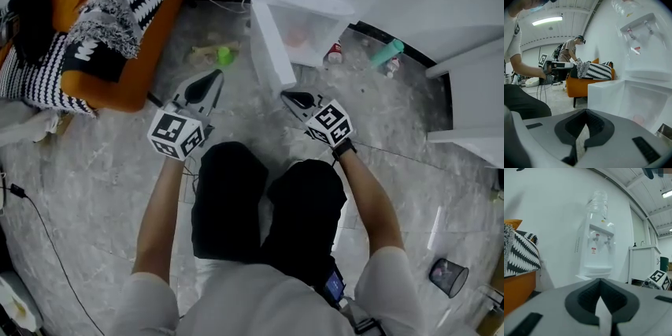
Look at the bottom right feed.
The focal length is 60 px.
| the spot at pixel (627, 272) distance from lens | 0.981m |
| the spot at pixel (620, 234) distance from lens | 0.960m |
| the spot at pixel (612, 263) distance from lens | 0.477m |
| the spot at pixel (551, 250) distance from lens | 0.599m |
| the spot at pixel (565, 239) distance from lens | 0.650m |
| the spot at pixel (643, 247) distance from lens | 0.757m |
